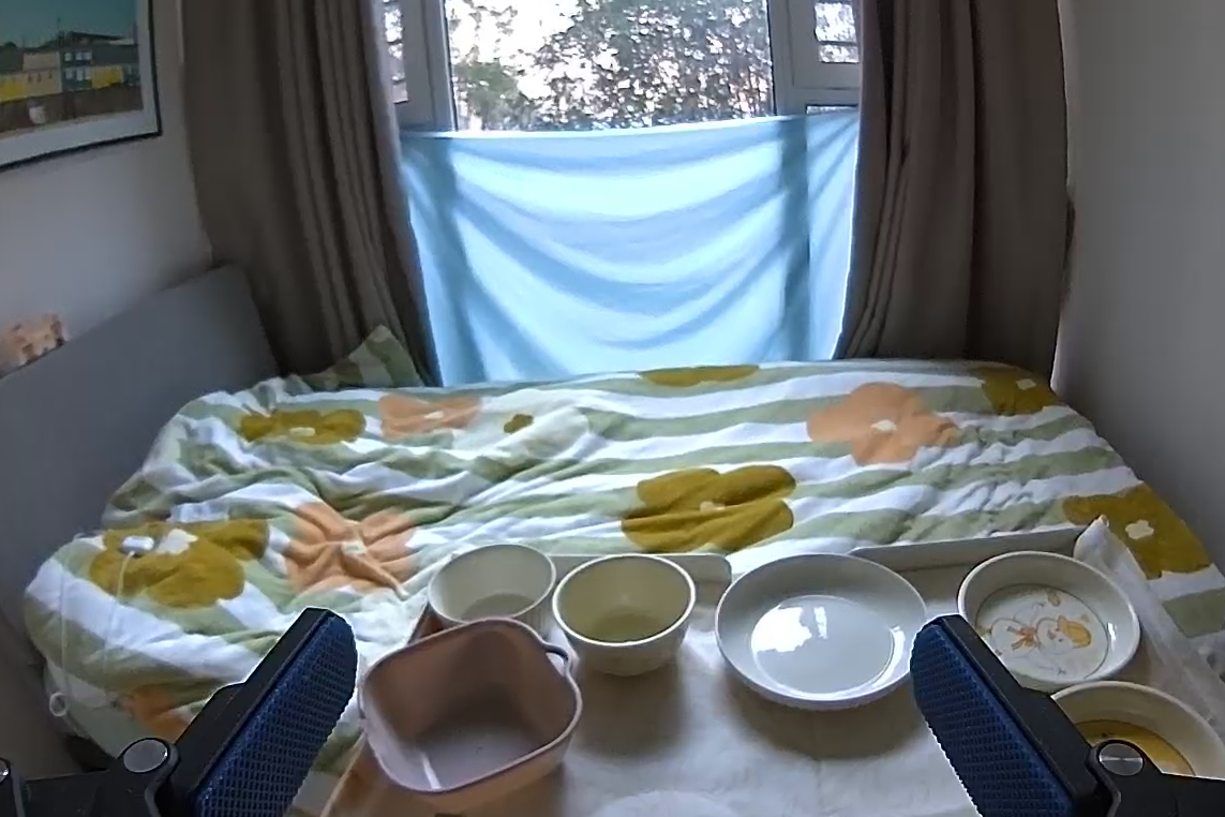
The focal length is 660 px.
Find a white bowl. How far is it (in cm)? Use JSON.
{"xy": [491, 585], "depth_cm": 64.7}
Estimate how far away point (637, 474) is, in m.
1.243
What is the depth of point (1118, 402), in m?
1.223
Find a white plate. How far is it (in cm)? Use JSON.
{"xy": [819, 635], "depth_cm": 58.5}
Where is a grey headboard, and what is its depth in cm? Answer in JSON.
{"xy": [78, 406], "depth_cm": 92.6}
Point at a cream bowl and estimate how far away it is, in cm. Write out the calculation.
Pixel: (623, 611)
Edges: (554, 617), (689, 617)
Apparent size = 689 − 554 = 135 px
True size ≈ 12.0 cm
Depth = focal length × true size / apparent size = 660 × 12.0 / 135 = 58.7 cm
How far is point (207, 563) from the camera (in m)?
0.892
